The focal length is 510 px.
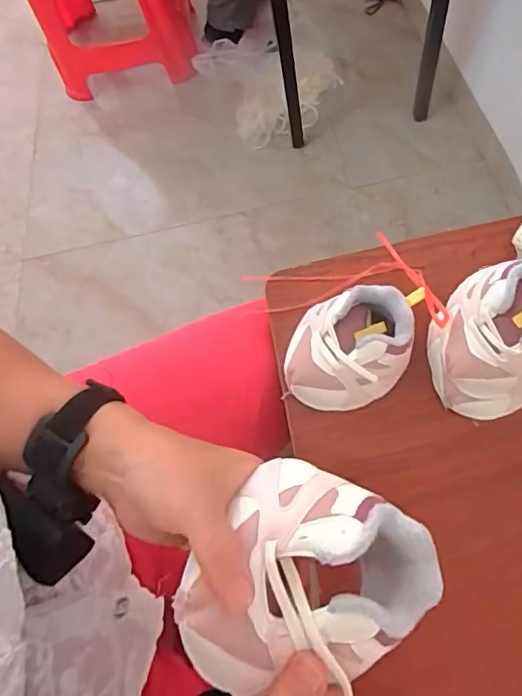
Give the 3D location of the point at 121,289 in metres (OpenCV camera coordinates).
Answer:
(-0.304, -0.162, 1.208)

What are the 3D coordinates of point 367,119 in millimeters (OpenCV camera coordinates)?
(297, -638, 1266)

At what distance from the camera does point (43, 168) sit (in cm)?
137.1

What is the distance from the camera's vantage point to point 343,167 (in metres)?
1.241

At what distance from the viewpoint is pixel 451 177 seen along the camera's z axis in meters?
1.175

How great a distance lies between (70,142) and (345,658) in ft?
4.692

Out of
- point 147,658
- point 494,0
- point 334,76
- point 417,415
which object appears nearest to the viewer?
point 147,658

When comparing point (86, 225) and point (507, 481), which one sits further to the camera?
point (86, 225)

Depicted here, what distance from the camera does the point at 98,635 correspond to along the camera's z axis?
0.405 meters

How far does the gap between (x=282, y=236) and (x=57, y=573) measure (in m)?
0.948

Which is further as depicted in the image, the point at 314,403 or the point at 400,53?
the point at 400,53

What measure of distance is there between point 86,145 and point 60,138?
3.13 inches

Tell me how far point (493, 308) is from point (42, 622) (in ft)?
1.209

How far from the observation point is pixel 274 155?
4.126 ft

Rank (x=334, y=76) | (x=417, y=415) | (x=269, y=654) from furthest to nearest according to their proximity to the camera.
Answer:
(x=334, y=76), (x=417, y=415), (x=269, y=654)

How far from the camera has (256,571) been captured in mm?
311

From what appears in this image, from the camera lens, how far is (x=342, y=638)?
11.86 inches

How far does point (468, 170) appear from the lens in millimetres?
1153

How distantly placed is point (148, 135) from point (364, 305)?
3.600 ft

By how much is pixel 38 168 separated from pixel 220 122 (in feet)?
1.639

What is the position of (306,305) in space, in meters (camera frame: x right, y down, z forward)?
(0.052, -0.055, 0.541)

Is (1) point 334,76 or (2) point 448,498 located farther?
(1) point 334,76

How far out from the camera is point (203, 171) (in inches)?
49.77
